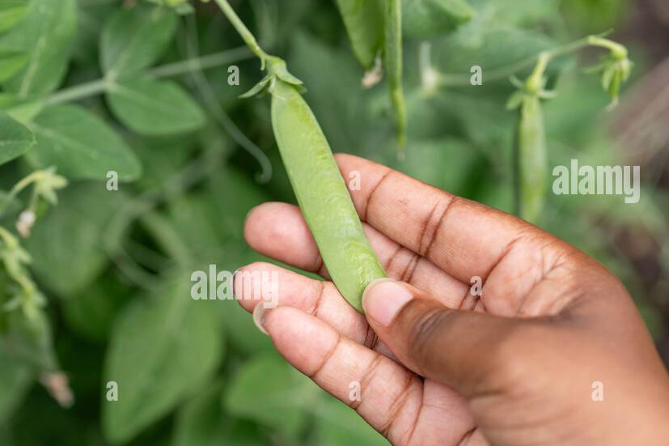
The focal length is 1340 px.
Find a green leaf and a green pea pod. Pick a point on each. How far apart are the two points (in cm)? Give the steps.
Green leaf: at (158, 359), depth ≈ 49.4 cm
Green pea pod: at (322, 193), depth ≈ 40.2 cm
Gap across the image ≈ 7.6 cm
Depth gap = 49.4 - 40.2 = 9.2 cm
Distance = √(gap across the image² + depth gap²) = √(7.6² + 9.2²) = 11.9 cm
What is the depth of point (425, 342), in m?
0.37
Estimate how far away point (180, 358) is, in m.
0.50
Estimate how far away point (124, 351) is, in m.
0.50
